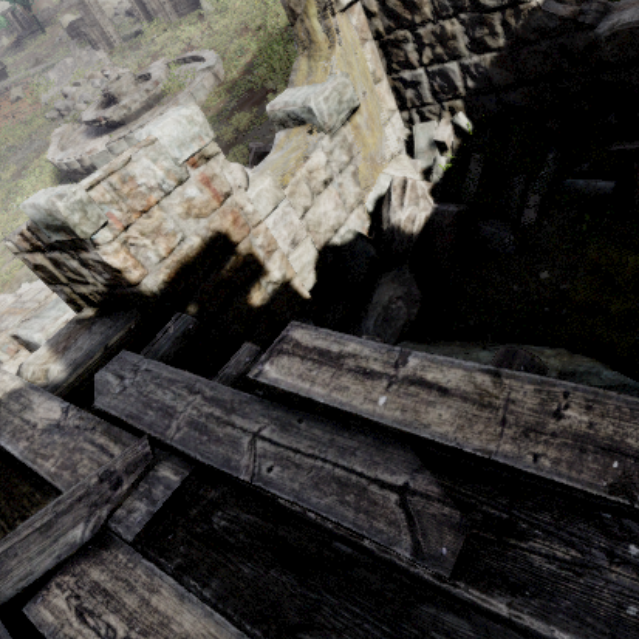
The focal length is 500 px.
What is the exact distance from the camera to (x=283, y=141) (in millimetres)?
5821

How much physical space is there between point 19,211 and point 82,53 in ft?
52.7

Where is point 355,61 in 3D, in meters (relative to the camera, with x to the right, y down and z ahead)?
(0.46, -3.13, 5.94)

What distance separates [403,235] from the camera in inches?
225

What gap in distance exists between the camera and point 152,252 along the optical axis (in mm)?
3789

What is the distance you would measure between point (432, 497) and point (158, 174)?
10.2 ft

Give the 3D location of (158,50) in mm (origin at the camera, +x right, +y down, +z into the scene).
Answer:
(-6994, -12042, 23115)

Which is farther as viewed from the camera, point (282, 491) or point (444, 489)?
point (282, 491)

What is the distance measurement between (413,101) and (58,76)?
28.2m

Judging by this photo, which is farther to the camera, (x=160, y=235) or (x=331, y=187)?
(x=331, y=187)

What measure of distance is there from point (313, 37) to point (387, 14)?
955 mm

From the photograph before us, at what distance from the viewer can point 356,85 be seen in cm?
599

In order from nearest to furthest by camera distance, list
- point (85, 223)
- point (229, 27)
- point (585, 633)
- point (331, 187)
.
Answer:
point (585, 633) → point (85, 223) → point (331, 187) → point (229, 27)

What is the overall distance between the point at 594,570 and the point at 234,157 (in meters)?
11.2

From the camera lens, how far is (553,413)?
5.30 feet

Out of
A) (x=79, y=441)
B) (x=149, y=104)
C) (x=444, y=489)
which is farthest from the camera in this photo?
(x=149, y=104)

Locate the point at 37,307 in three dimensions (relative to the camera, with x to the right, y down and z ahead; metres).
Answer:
(-4.28, -0.20, 8.36)

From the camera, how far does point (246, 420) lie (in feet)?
7.76

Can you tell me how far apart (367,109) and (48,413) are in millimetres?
4897

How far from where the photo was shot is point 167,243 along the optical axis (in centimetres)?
387

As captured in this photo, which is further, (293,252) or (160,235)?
(293,252)

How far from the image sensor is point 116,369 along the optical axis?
322 centimetres

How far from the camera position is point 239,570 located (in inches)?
72.6
